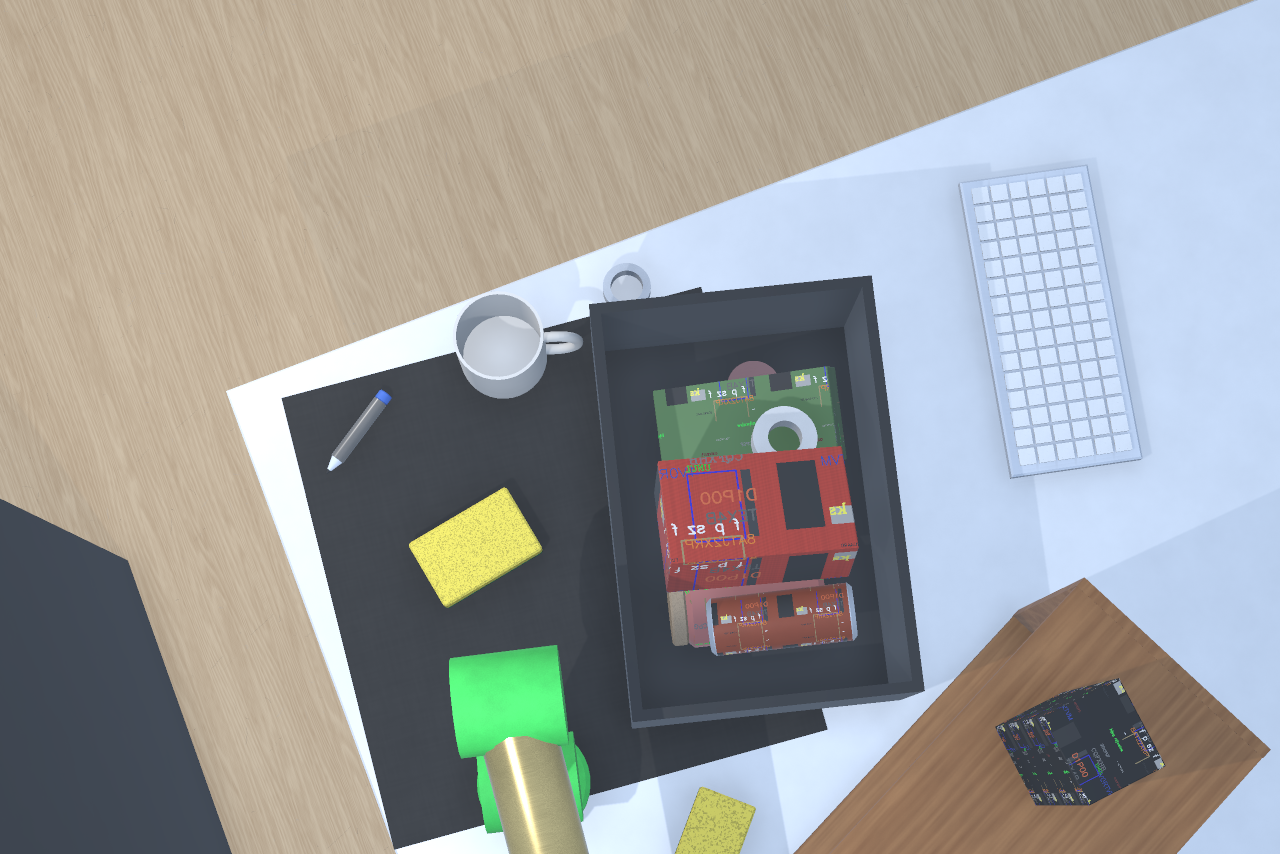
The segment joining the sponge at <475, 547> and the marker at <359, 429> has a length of sixteen centimetres.
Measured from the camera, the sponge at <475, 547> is two hundred six centimetres away.
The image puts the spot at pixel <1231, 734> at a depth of one hundred seventy-six centimetres.
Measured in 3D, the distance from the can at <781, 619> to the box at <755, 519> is eleven centimetres.
